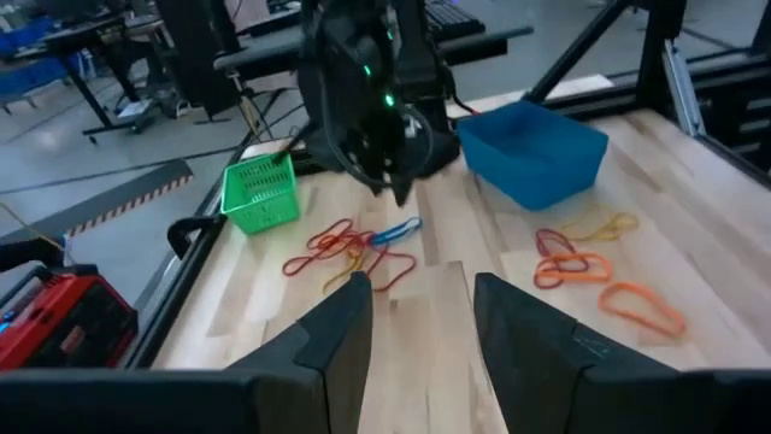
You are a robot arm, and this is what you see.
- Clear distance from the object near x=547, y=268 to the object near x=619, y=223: 2.3 centimetres
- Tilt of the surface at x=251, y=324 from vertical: 90 deg
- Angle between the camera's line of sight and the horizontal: 37 deg
